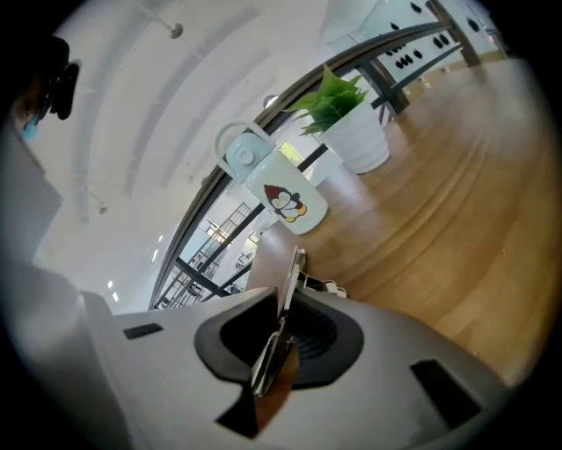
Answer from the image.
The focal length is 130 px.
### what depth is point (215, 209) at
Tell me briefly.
5.92 m from the camera.

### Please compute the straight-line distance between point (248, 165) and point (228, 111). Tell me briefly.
About 5.28 m, straight-line.

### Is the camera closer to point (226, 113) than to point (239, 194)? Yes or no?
Yes

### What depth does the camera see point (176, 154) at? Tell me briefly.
Depth: 3.27 m.

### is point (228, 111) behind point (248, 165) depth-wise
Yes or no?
Yes

